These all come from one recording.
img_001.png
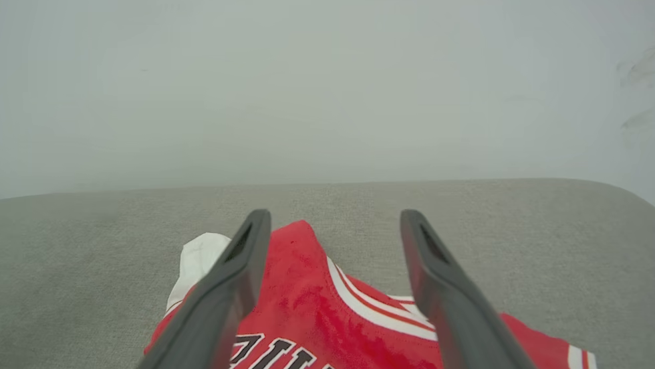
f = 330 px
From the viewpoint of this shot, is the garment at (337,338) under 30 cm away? Yes
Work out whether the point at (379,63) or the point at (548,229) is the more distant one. point at (379,63)
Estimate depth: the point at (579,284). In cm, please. 27.6
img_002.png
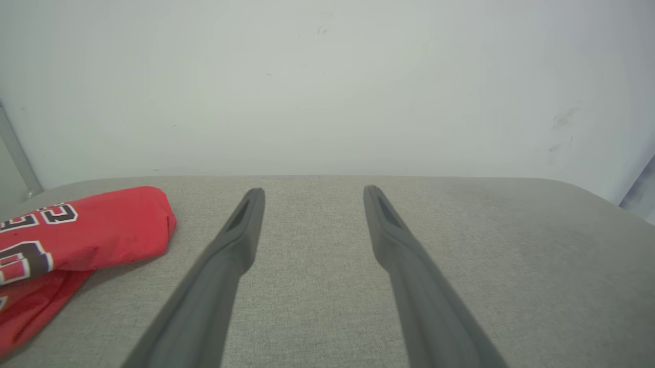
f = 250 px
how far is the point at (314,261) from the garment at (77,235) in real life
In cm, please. 22.1
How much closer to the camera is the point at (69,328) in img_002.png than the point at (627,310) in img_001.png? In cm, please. 5.9
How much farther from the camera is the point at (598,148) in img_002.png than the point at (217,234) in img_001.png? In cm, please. 43.1
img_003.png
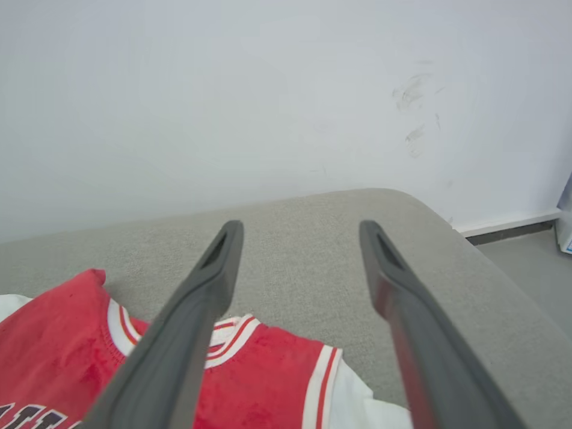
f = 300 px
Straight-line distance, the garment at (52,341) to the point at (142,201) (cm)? 40.4
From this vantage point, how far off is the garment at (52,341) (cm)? 23.6
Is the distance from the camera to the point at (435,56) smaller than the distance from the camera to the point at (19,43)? No
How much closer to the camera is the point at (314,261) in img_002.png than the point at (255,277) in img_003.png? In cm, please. 4.9
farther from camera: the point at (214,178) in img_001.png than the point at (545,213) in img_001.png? Yes
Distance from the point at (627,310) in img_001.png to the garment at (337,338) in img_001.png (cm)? 23.9
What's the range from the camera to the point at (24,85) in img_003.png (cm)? 47.2
